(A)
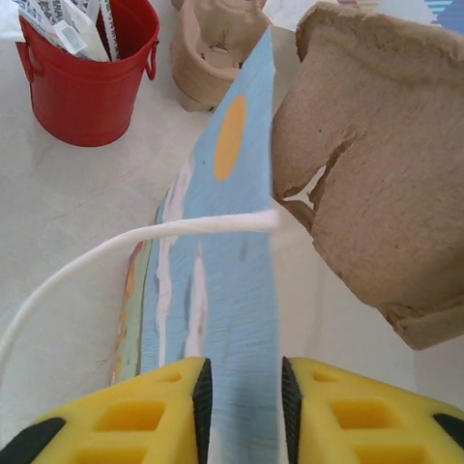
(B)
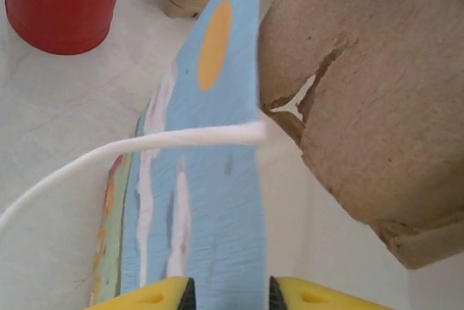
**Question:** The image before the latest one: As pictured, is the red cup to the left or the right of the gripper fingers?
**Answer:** Left.

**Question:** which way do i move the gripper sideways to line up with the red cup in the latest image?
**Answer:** Left.

